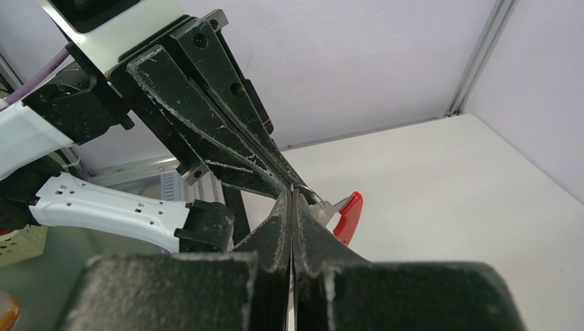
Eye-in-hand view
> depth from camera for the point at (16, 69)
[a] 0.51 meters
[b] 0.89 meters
[a] 0.51 meters
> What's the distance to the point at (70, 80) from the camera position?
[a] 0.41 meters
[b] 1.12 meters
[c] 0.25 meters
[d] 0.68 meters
[c] 0.25 meters
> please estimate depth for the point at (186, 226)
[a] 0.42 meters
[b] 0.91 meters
[a] 0.42 meters
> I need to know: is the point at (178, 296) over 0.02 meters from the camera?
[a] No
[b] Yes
[b] Yes
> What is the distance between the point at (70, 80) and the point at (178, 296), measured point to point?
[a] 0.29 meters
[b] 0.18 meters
[a] 0.29 meters
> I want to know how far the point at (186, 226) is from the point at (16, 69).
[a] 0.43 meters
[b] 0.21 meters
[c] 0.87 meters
[a] 0.43 meters
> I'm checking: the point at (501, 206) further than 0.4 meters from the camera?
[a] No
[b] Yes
[b] Yes
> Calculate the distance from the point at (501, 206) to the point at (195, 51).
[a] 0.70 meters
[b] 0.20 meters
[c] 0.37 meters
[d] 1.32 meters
[a] 0.70 meters
